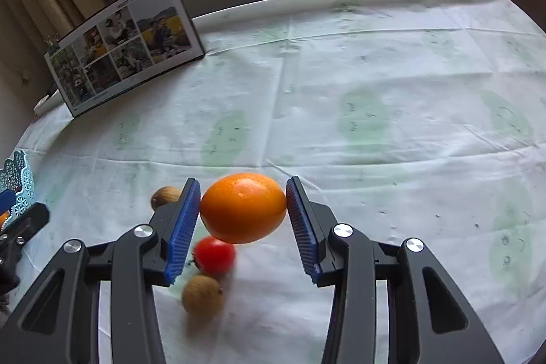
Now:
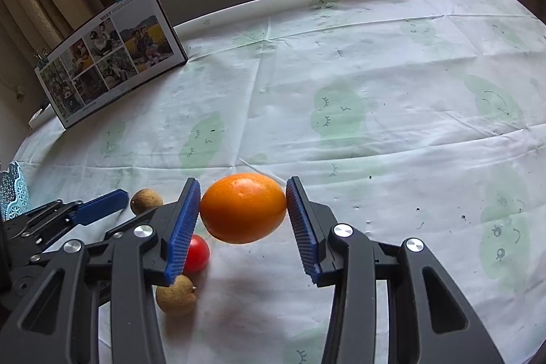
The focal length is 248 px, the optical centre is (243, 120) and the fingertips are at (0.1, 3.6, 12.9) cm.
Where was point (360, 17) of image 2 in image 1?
[382, 24]
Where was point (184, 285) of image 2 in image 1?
[211, 286]
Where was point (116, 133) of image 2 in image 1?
[130, 125]
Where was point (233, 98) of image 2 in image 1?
[257, 97]
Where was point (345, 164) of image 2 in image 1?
[371, 170]
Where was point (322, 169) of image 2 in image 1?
[349, 174]
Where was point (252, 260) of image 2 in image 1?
[279, 261]
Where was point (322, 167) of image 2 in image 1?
[349, 172]
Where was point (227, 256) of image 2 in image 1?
[254, 257]
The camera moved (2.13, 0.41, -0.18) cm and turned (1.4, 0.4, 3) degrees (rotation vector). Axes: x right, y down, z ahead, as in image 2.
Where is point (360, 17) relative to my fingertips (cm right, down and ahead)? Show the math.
Match in image 1: (382, 24)
Lens distortion: too large to triangulate
Depth ≈ 27.4 cm
Right of the camera ≈ 15.0 cm
Down from the camera ≈ -13.2 cm
From the fingertips = (right, down, depth) - fingertips = (15.0, -13.2, 27.4) - (0.1, 3.6, 12.9) = (14.9, -16.8, 14.5) cm
Between the fingers? no
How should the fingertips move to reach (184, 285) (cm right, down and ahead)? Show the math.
Match in image 1: (211, 286)
Lens distortion: too large to triangulate
Depth ≈ 12.0 cm
Right of the camera ≈ -3.5 cm
Down from the camera ≈ 9.7 cm
From the fingertips = (right, down, depth) - fingertips = (-3.5, 9.7, 12.0) - (0.1, 3.6, 12.9) = (-3.6, 6.1, -0.9) cm
Between the fingers? no
